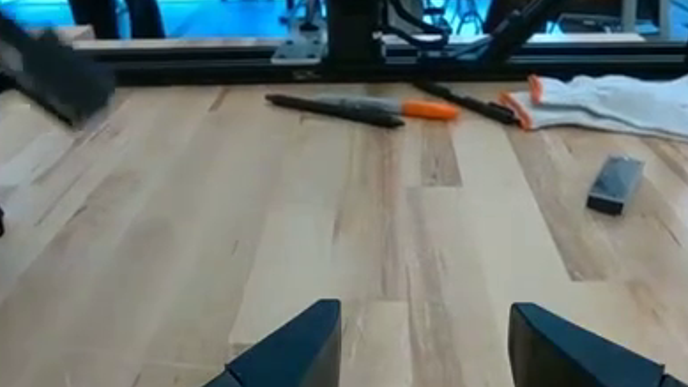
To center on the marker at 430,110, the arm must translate right.
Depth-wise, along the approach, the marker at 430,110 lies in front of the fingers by 41.3 centimetres.
